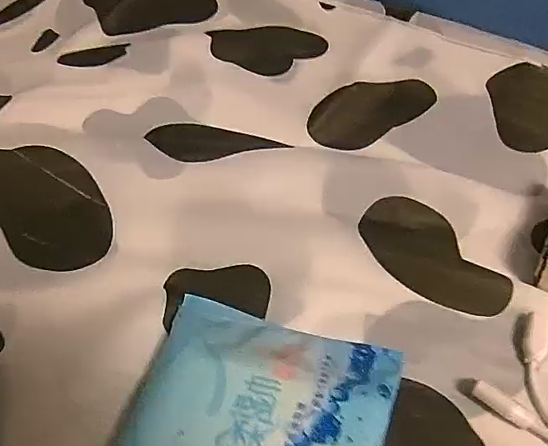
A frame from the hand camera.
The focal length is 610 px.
the camera and pixel <255, 356> less than 0.4 m apart? True or false?
true
the camera and pixel <321, 419> less than 0.36 m apart? True or false?
true
the camera and pixel <283, 290> less than 0.1 m apart? True or false?
false
the camera and pixel <437, 378> less than 0.09 m apart? True or false?
false
the camera and pixel <277, 83> less than 0.15 m apart? True or false?
false
the camera and pixel <385, 443> less than 0.4 m apart? True or false?
true
Pixel <361, 327>: less than 0.3 m from camera? True or false?
true
Please compute the straight-line distance between pixel <283, 290> and pixel <277, 83>.
That's roughly 0.151 m.
